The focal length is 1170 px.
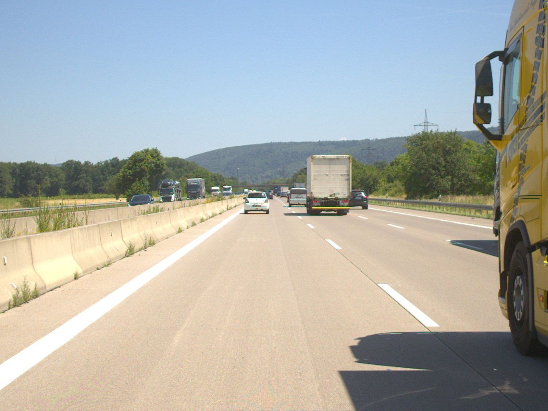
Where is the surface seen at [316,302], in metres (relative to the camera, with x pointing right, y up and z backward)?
(0.58, -1.30, -15.88)

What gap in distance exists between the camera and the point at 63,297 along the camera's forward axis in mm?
16443

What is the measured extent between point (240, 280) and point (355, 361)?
934 cm

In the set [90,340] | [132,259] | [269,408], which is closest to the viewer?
[269,408]

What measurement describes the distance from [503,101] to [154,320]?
522cm

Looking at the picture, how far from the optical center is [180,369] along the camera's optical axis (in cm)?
999

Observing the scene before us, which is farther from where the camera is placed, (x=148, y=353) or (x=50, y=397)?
(x=148, y=353)

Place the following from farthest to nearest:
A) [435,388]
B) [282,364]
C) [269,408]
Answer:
[282,364] → [435,388] → [269,408]

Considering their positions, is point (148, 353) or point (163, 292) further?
point (163, 292)

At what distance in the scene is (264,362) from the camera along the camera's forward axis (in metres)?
10.3

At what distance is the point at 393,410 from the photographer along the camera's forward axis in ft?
26.7

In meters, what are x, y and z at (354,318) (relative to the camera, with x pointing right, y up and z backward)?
(0.96, -1.33, -13.92)

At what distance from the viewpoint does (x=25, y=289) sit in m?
15.5

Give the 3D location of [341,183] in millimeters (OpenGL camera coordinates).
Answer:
(4224, 1391, -72809)

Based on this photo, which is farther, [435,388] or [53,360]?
[53,360]

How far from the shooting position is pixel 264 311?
14732 mm

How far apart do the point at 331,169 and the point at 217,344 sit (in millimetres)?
61407

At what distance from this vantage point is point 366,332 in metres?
12.6

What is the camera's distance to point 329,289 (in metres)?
18.0

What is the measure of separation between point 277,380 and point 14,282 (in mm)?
6803

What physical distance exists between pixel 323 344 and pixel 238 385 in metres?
2.54

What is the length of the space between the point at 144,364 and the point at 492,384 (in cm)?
299

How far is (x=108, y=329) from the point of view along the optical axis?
41.9ft
